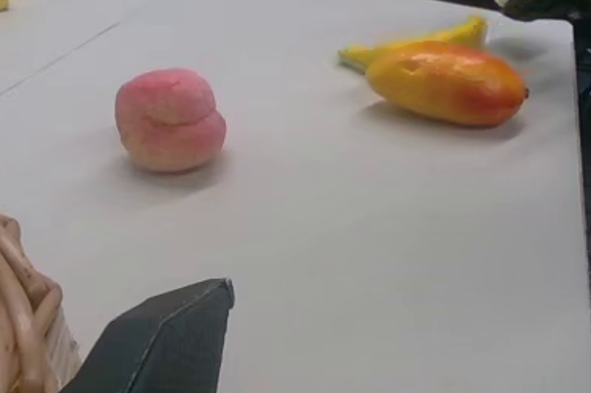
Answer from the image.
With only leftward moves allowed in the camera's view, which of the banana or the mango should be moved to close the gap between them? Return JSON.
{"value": "the mango"}
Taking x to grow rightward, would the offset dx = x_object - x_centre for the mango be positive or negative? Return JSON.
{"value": "positive"}
